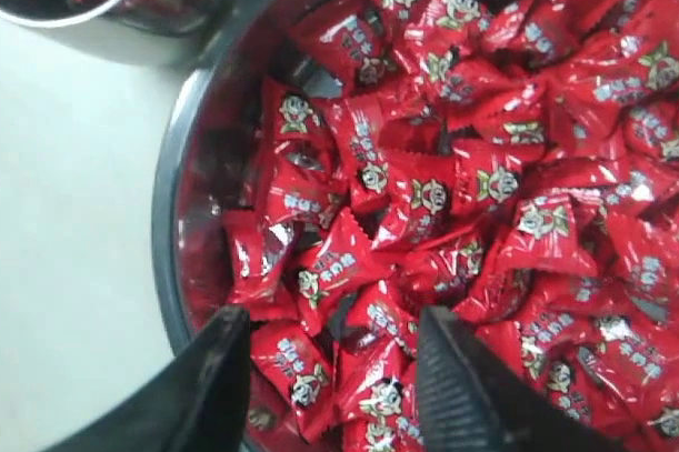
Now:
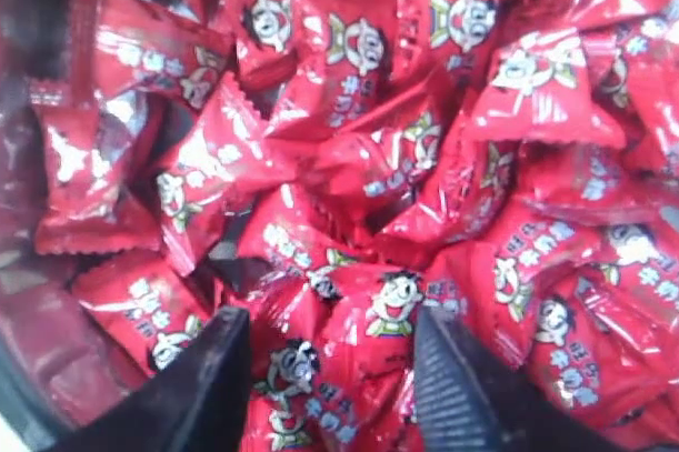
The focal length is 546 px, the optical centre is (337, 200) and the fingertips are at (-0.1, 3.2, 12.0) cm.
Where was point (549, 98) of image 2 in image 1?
[551, 242]
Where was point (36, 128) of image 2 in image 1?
[224, 240]
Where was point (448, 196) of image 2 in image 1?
[489, 292]
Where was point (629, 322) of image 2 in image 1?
[615, 379]
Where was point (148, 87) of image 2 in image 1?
[298, 218]
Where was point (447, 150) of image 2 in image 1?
[488, 263]
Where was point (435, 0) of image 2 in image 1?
[480, 173]
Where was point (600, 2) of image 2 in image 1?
[588, 173]
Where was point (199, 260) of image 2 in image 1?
[323, 326]
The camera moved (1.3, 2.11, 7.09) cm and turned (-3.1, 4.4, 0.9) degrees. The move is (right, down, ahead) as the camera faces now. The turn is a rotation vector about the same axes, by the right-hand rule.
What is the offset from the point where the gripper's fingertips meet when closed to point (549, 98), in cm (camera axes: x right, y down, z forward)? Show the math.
Same point in image 1: (551, 242)
Lens distortion: small
Without the rotation = (551, 242) rotated by (3.1, -4.4, -0.9) degrees = (504, 209)
Parallax in y = 209 − 98 = 111 px
Pixels from centre = 209 − 200 = 9 px
Depth = (focal length × move down − pixels from centre × move ahead) ÷ parallax = (546 × 2.11 − 9 × 7.09) ÷ 111 = (1152.06 − 63.81) ÷ 111 = 1088.25 ÷ 111 = 9.8 cm
Right of the camera = (x − centre x) × depth ÷ focal length = (549 − 337) × 9.8 ÷ 546 = 3.8 cm
Down from the camera = (y − centre y) × depth ÷ focal length = (98 − 200) × 9.8 ÷ 546 = -1.8 cm
Offset = (right, down, depth) − fingertips = (3.8, -1.8, 9.8) − (-0.1, 3.2, 12.0) = (3.9, -5.0, -2.2) cm
Between the fingers? no
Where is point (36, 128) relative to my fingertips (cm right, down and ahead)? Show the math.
Same point in image 1: (224, 240)
Lens distortion: small
Without the rotation = (224, 240) rotated by (3.1, -4.4, -0.9) degrees = (180, 213)
Parallax in x = 180 − 36 = 144 px
Pixels from centre = 180 − 337 = -157 px
Depth = (focal length × move right − pixels from centre × move ahead) ÷ parallax = (546 × 1.3 − (-157) × 7.09) ÷ 144 = (709.8 − (-1113.13)) ÷ 144 = 1822.93 ÷ 144 = 12.7 cm
Right of the camera = (x − centre x) × depth ÷ focal length = (36 − 337) × 12.7 ÷ 546 = -7.0 cm
Down from the camera = (y − centre y) × depth ÷ focal length = (128 − 200) × 12.7 ÷ 546 = -1.7 cm
Offset = (right, down, depth) − fingertips = (-7.0, -1.7, 12.7) − (-0.1, 3.2, 12.0) = (-6.9, -4.9, 0.7) cm
Between the fingers? no
